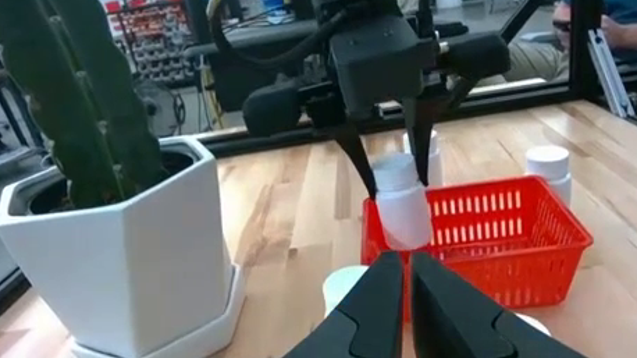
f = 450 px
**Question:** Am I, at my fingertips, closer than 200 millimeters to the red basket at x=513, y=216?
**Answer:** No

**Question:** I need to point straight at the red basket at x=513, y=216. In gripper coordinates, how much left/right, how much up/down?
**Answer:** Right by 123 millimeters, down by 103 millimeters

